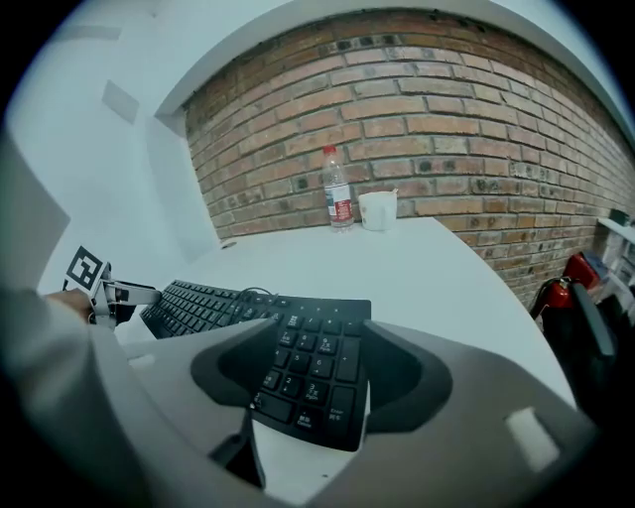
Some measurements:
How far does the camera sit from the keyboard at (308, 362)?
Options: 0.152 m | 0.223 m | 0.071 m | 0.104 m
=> 0.104 m
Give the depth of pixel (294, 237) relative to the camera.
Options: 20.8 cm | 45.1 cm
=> 45.1 cm
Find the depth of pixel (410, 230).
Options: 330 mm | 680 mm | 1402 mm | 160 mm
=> 330 mm
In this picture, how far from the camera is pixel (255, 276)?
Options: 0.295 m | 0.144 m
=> 0.295 m
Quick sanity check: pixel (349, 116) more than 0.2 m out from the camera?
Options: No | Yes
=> Yes
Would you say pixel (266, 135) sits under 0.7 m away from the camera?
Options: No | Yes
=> Yes
